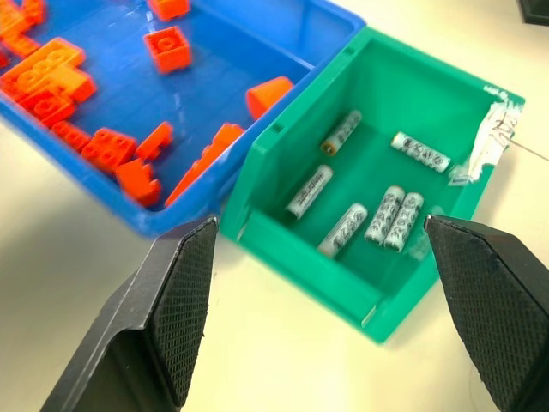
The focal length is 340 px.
[request] What distance separates the green bin near x=282, y=249 from the camera? Roughly is fine.
[reply] 22 centimeters
[request] If you stretched a string from the spot at pixel x=261, y=324 straight to the spot at pixel x=506, y=272, how long would it be? Roughly is fine.
[reply] 17 centimeters
[request] How far apart are the green bin near x=282, y=249 and the spot at pixel x=171, y=36 in real space, point to point? Roughly is fine.
[reply] 25 centimeters
[request] Is the spot at pixel x=333, y=247 more remote from the camera than the spot at pixel x=506, y=272? Answer yes or no.
[reply] yes
[request] Depth reading at the spot at pixel x=171, y=36? Roughly is fine.
[reply] 33 centimeters
[request] For the spot at pixel x=328, y=358 and the spot at pixel x=174, y=317, which is farther from the camera?
[reply] the spot at pixel x=328, y=358
[request] Which is the more distant of the spot at pixel x=232, y=85 and the spot at pixel x=261, y=324?
[reply] the spot at pixel x=232, y=85
